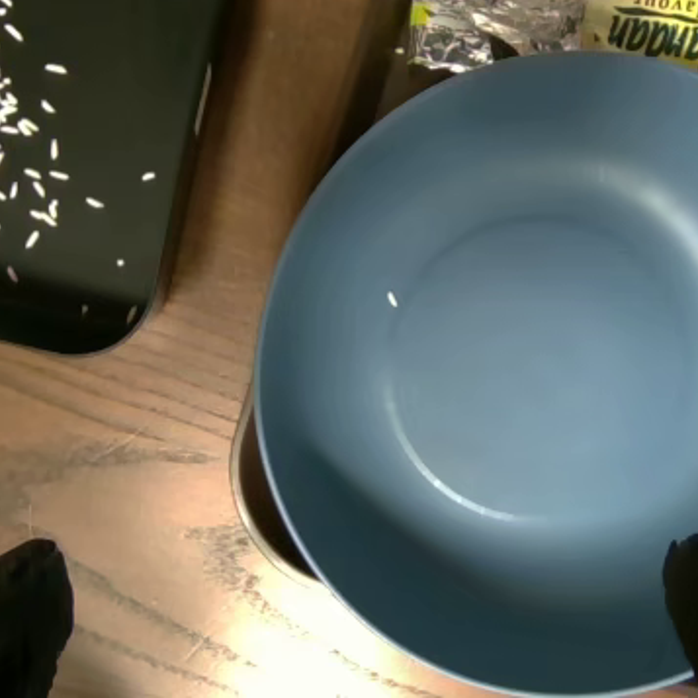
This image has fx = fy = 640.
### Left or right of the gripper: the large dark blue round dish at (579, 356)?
Right

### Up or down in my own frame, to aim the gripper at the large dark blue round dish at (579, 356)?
Down

